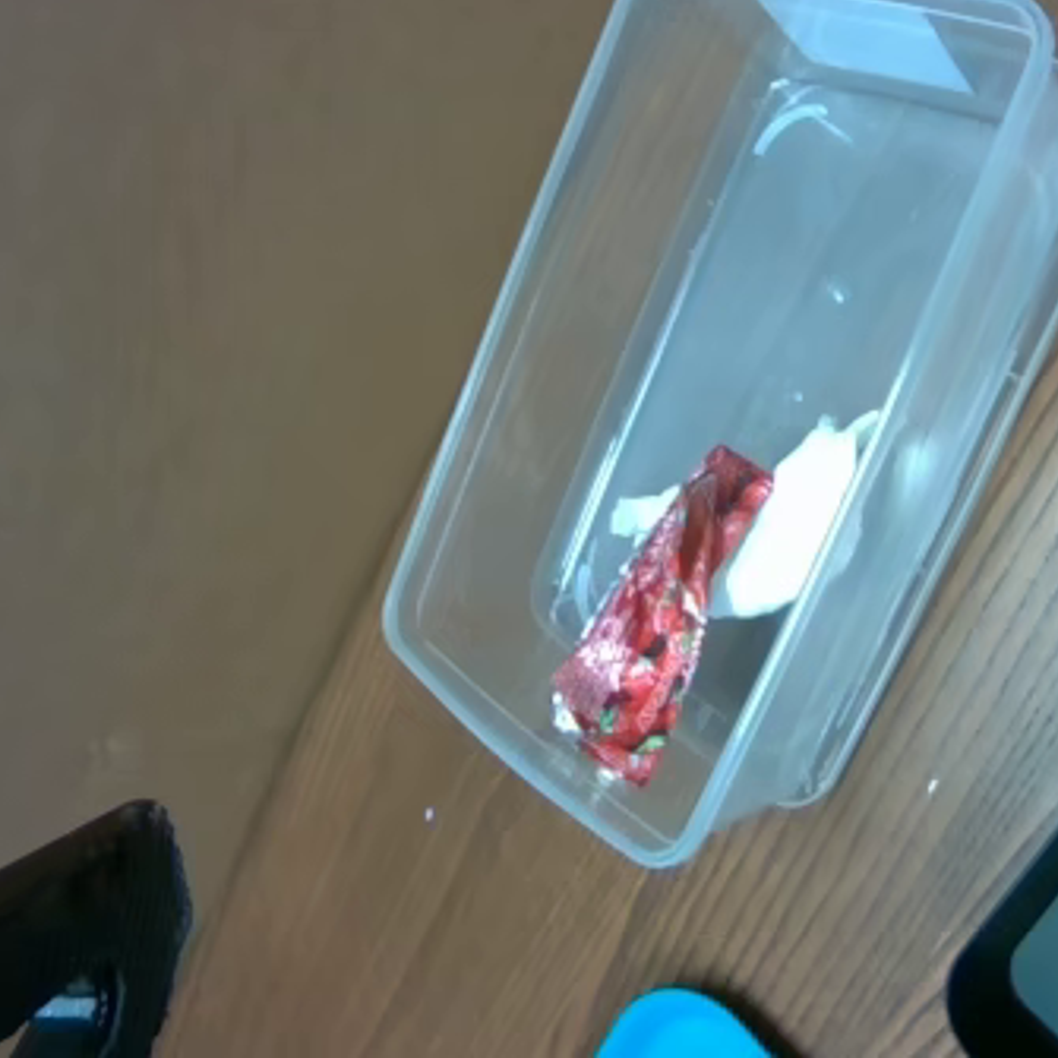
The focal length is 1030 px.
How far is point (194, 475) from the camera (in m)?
0.499
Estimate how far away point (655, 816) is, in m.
0.378
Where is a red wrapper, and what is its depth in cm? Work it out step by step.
Location: (661, 633)
Endpoints: (591, 760), (722, 445)
Size in pixels = √((722 - 591)² + (760 - 445)²) = 341 px
True size ≈ 13.5 cm
Distance from the camera = focal length × true size / size in pixels = 1030 × 13.5 / 341 = 40.8 cm
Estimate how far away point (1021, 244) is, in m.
0.373
